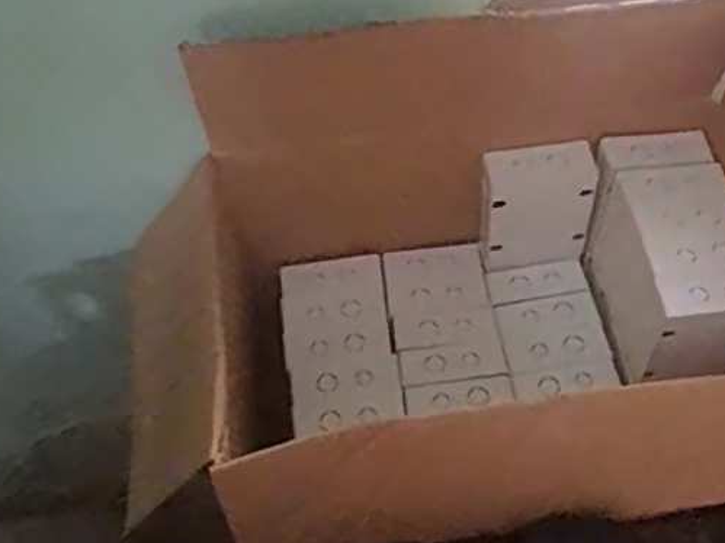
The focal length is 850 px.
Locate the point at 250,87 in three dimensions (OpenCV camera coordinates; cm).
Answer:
(-8.4, -14.2, 67.7)

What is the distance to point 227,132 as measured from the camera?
2.335 ft

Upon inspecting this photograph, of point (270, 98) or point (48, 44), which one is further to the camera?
point (270, 98)

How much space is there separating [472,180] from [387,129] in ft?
0.40

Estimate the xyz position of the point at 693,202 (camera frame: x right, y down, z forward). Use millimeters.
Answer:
(303, -63, 750)

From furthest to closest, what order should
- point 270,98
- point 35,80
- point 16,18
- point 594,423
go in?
point 270,98 → point 594,423 → point 35,80 → point 16,18

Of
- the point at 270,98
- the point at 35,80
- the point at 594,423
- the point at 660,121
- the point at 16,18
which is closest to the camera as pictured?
the point at 16,18

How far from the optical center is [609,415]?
24.55 inches

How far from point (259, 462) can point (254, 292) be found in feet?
0.90

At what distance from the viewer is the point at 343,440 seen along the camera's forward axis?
23.69 inches

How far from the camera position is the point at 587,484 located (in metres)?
0.65

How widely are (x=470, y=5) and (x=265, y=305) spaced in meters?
0.35

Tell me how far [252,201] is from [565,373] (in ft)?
1.11

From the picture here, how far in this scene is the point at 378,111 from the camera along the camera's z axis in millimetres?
741

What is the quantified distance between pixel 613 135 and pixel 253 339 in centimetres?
39.7

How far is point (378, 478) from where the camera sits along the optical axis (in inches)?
24.39

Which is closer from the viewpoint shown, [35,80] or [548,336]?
[35,80]

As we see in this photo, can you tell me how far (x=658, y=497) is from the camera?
665mm

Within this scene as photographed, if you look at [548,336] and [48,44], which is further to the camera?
[548,336]

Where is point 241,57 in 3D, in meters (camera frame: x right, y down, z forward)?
(-0.087, -0.158, 0.647)

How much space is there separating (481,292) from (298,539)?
1.118ft

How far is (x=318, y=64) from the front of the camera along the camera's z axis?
68.0cm

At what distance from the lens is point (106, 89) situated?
0.60 metres
